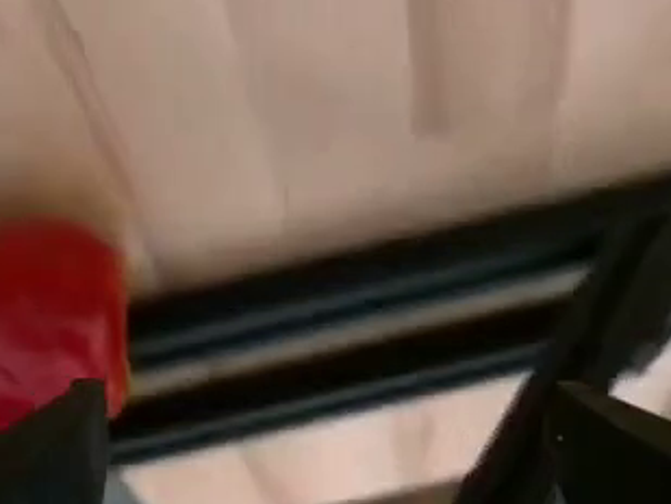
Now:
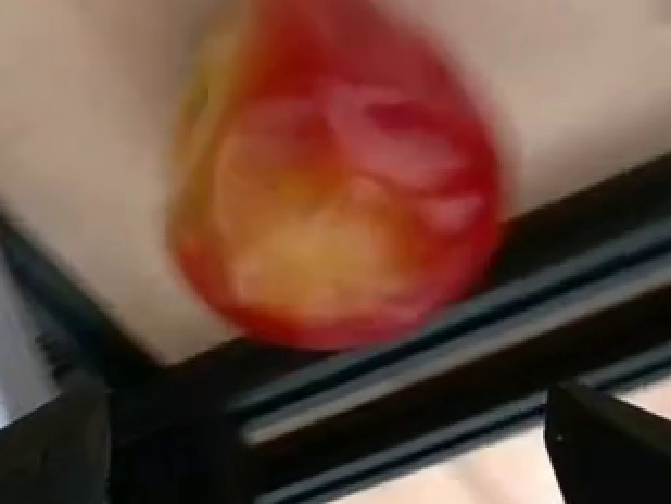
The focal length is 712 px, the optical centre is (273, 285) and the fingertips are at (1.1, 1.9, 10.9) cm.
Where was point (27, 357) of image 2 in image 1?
out of view
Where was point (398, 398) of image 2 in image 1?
[202, 384]
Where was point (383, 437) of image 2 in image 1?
[186, 416]
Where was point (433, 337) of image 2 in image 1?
[233, 337]
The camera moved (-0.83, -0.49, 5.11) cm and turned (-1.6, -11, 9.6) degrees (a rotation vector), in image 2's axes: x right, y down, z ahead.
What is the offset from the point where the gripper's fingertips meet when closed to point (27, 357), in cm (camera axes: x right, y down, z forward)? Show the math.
Match in image 1: out of view, so can't triangulate
Depth ≈ 15.3 cm
Right of the camera = (x - centre x) · depth / focal length = (27 - 273) · 15.3 / 712 = -5.3 cm
Down from the camera = (y - centre y) · depth / focal length = (357 - 285) · 15.3 / 712 = 1.5 cm
Offset = (right, down, depth) - fingertips = (-5.3, 1.5, 15.3) - (1.1, 1.9, 10.9) = (-6.4, -0.4, 4.4) cm
Between the fingers? no
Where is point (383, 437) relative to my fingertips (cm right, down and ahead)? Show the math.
Match in image 1: (186, 416)
Lens distortion: small
Without the rotation = (186, 416) rotated by (1.6, 11, -9.6) degrees = (344, 396)
Shift in y = 396 - 437 = -41 px
Pixels from centre = 396 - 285 = 111 px
Depth = (focal length · move down - pixels from centre · move ahead) / shift = (712 · (-0.49) - 111 · 5.11) / (-41) = (-348.88 - 567.21) / (-41) = -916.09 / (-41) = 22.3 cm
Right of the camera = (x - centre x) · depth / focal length = (383 - 273) · 22.3 / 712 = 3.4 cm
Down from the camera = (y - centre y) · depth / focal length = (437 - 285) · 22.3 / 712 = 4.8 cm
Offset = (right, down, depth) - fingertips = (3.4, 4.8, 22.3) - (1.1, 1.9, 10.9) = (2.3, 2.9, 11.4) cm
Between the fingers? no
